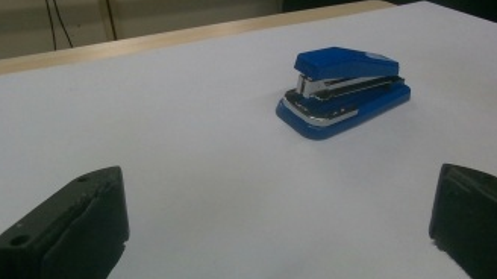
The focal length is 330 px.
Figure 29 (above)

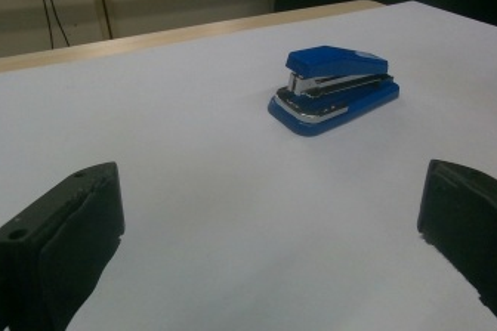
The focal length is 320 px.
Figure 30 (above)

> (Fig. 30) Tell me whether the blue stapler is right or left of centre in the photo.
right
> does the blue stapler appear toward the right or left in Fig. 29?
right
